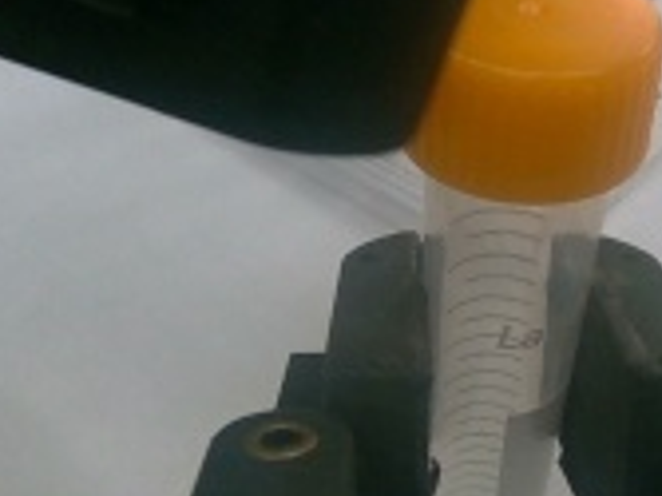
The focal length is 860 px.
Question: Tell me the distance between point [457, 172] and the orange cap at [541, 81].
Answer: 1.1 centimetres

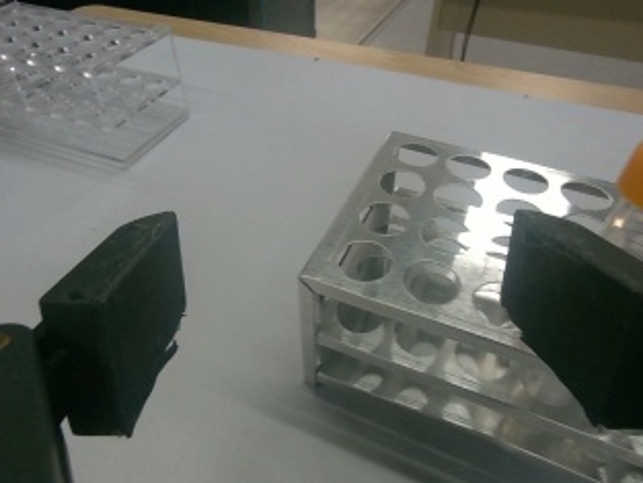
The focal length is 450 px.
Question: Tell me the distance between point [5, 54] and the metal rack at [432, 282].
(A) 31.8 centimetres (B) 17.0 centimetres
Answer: A

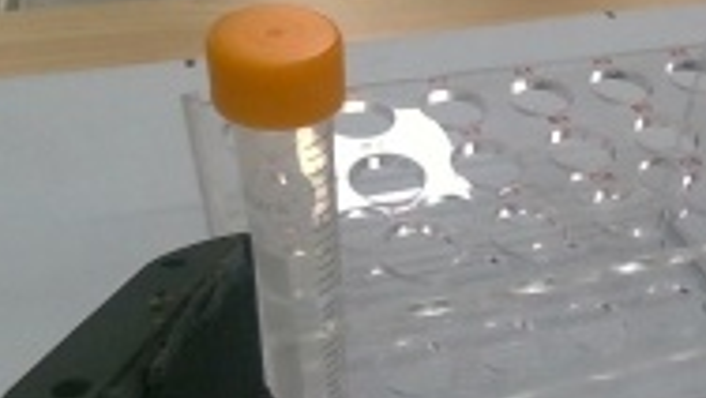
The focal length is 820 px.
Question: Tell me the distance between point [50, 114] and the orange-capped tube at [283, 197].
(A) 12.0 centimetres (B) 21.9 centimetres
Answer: B

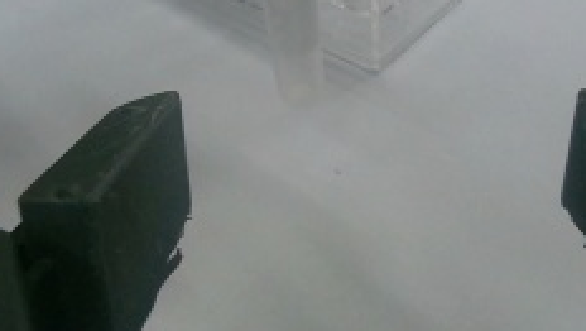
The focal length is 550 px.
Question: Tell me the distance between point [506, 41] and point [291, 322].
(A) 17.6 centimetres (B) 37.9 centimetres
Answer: A

